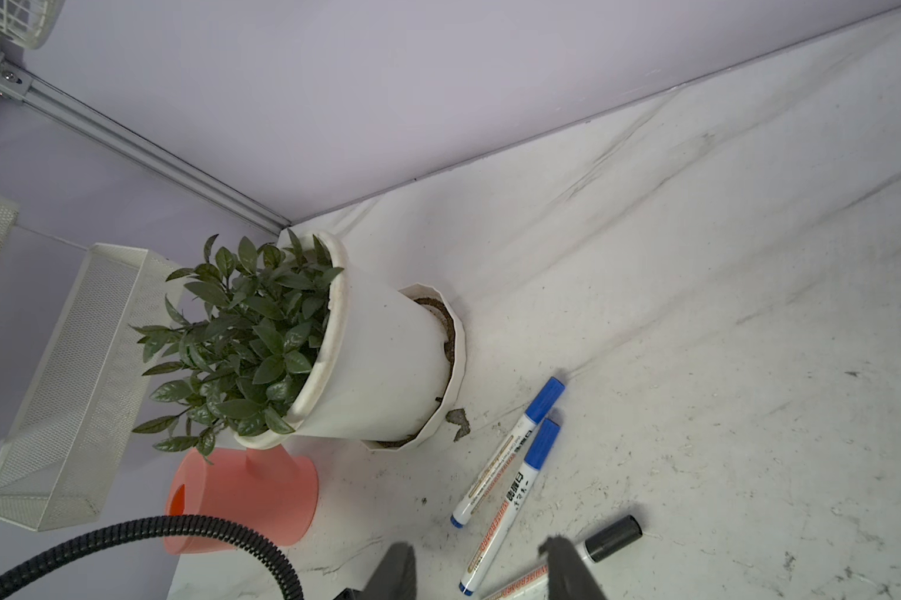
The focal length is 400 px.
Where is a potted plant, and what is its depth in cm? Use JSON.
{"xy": [311, 353], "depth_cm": 27.5}
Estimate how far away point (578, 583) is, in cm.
7.6
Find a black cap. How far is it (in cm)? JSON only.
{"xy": [620, 533], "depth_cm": 24.3}
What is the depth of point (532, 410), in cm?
30.3
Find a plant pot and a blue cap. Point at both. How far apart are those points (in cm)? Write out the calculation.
Plant pot: pixel (374, 390), depth ≈ 30.9 cm
Blue cap: pixel (538, 409), depth ≈ 30.1 cm
Offset in the image plane ≈ 12.8 cm
Depth offset = 30.9 − 30.1 = 0.8 cm
Total distance = √(offset in the image plane² + depth offset²) = √(12.8² + 0.8²) = 12.8 cm
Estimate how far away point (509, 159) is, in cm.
41.6
